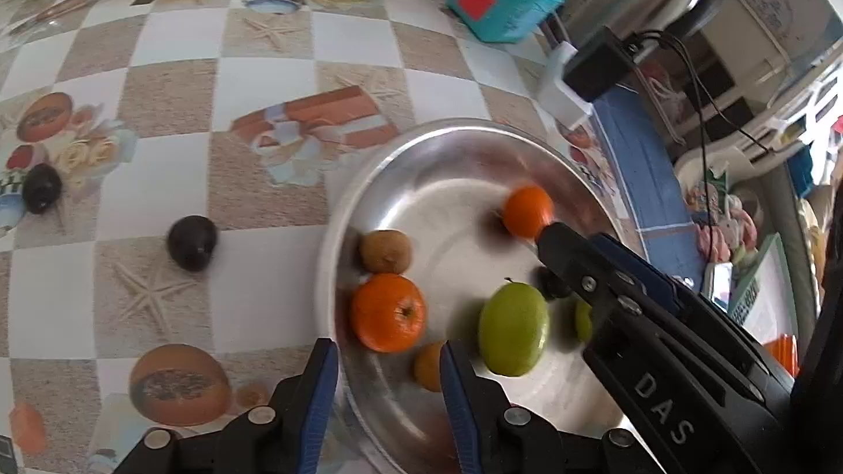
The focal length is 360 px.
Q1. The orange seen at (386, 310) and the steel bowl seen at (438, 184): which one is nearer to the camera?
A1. orange

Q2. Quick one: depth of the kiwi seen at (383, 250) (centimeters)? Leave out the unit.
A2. 17.0

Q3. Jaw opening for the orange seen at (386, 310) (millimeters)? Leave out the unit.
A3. 34

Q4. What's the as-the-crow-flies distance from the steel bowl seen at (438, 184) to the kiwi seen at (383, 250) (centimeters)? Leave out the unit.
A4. 6.6

